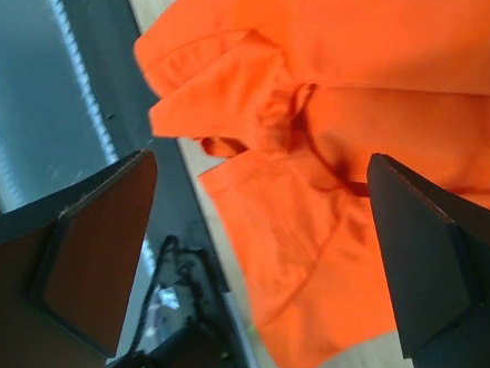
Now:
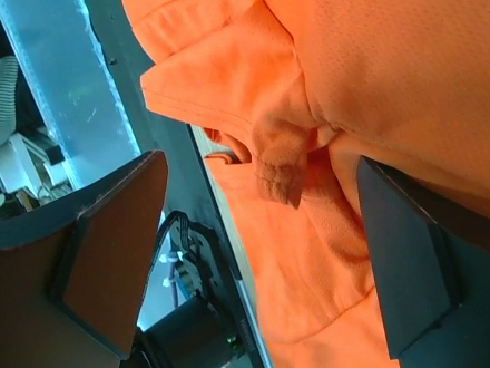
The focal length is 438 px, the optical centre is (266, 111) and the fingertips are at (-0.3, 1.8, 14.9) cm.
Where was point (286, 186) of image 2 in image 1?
[279, 137]
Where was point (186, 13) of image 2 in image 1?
[191, 54]
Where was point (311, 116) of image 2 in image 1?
[293, 83]
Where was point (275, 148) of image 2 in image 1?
[271, 114]
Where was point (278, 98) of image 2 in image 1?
[268, 87]
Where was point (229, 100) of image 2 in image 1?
[227, 108]
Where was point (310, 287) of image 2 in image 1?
[297, 236]
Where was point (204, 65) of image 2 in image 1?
[207, 84]
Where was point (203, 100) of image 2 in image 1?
[204, 114]
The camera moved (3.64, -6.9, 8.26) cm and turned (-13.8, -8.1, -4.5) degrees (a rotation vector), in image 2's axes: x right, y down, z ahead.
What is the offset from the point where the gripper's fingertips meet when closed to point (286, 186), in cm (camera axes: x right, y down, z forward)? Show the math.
Match in image 1: (279, 137)
Lens distortion: small
With the camera's turn undone = (279, 137) rotated by (13.8, 8.1, 4.5) degrees = (345, 34)
Parallax in y = 34 - 186 = -152 px
Pixels from centre = 34 - 111 = -77 px
Depth = (focal length * move down - pixels from centre * move ahead) / parallax = (438 * (-6.9) - (-77) * 8.26) / (-152) = (-3022.2 - (-636.02)) / (-152) = -2386.18 / (-152) = 15.7 cm
Right of the camera = (x - centre x) * depth / focal length = (286 - 266) * 15.7 / 438 = 0.7 cm
Down from the camera = (y - centre y) * depth / focal length = (186 - 111) * 15.7 / 438 = 2.7 cm
From the fingertips = (right, down, depth) - fingertips = (0.7, 2.7, 15.7) - (-0.3, 1.8, 14.9) = (1.0, 0.9, 0.8) cm
Would the fingertips close on that exact spot? maybe
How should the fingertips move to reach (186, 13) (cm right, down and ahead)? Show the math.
Match in image 1: (191, 54)
Lens distortion: small
With the camera's turn undone = (191, 54) rotated by (13.8, 8.1, 4.5) degrees = (260, -61)
Parallax in x = 260 - 186 = 74 px
Pixels from centre = 260 - 266 = -6 px
Depth = (focal length * move right - pixels from centre * move ahead) / parallax = (438 * 3.64 - (-6) * 8.26) / 74 = (1594.32 - (-49.56)) / 74 = 1643.88 / 74 = 22.2 cm
Right of the camera = (x - centre x) * depth / focal length = (186 - 266) * 22.2 / 438 = -4.1 cm
Down from the camera = (y - centre y) * depth / focal length = (13 - 111) * 22.2 / 438 = -5.0 cm
From the fingertips = (right, down, depth) - fingertips = (-4.1, -5.0, 22.2) - (-0.3, 1.8, 14.9) = (-3.8, -6.8, 7.3) cm
Would the fingertips close on that exact spot? no
